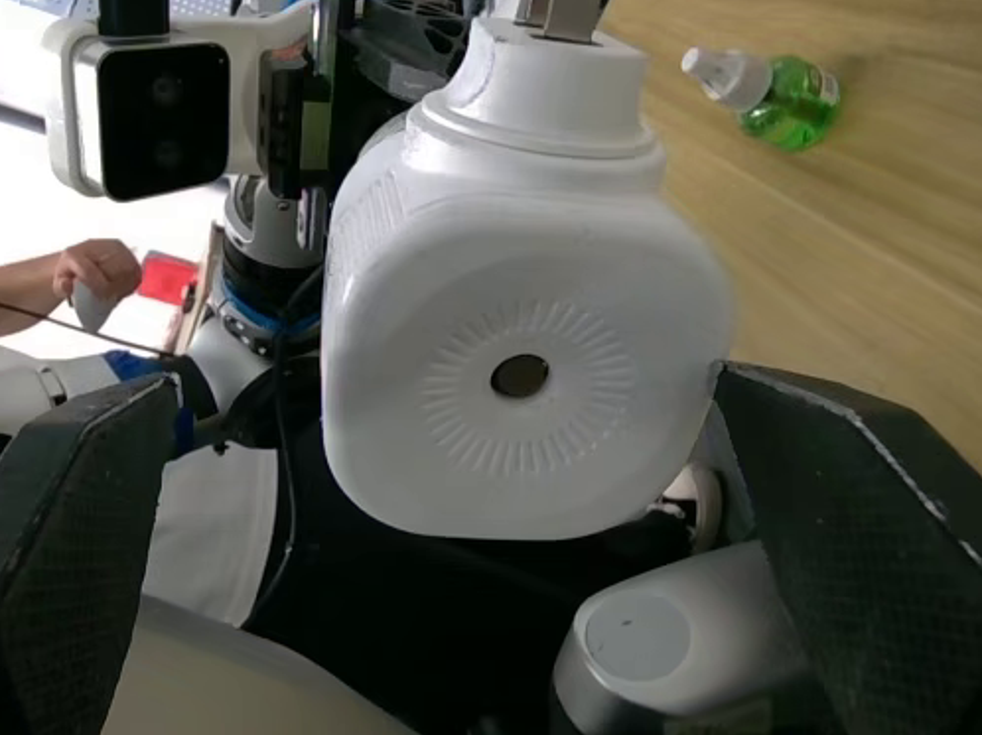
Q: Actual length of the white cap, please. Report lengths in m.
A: about 0.047 metres
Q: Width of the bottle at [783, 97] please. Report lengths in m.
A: about 0.035 metres
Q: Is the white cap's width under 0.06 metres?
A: yep
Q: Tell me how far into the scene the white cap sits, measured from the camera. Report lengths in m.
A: about 0.376 metres
